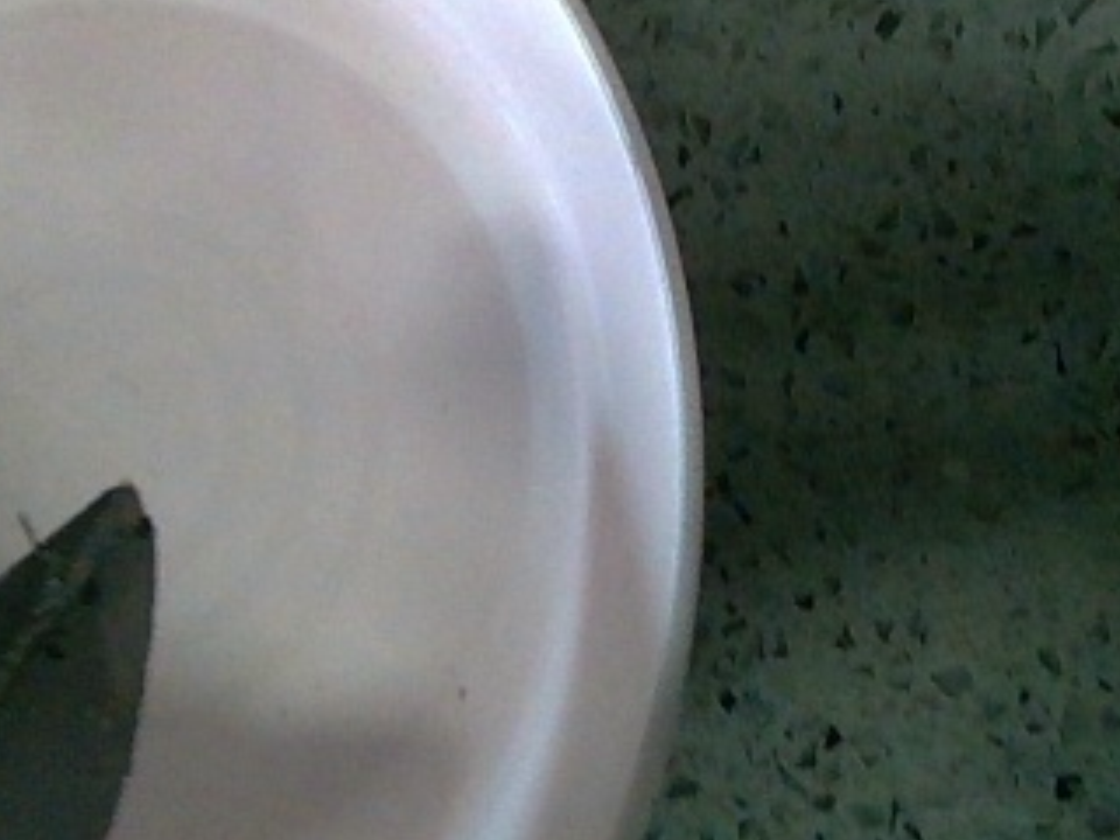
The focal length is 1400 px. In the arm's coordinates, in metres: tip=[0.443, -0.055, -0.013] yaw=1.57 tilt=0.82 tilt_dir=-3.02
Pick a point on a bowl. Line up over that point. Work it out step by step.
Bowl: at (12, 92)
Where the gripper would land: (677, 528)
Gap right in the image ≈ -0.064 m
Gap up in the image ≈ 0.042 m
Image right, in the arm's axes = (cos(yaw), sin(yaw)) = (cos(1.57), sin(1.57)) = (0.001, 1.000)
Image up, in the arm's axes = (-sin(yaw), cos(yaw)) = (-1.000, 0.001)
Move = gap right × image right + gap up × image up = -0.064 × (0.001, 1.000) + 0.042 × (-1.000, 0.001) = (-0.042, -0.064) m
New position = tip + move = (0.443, -0.055) + (-0.042, -0.064) = (0.401, -0.119) m
Length of the move = √((-0.042)² + (-0.064)²) = 0.077 m
Lined up already (within 0.02 m)? 0.077 ≥ 0.02, so no
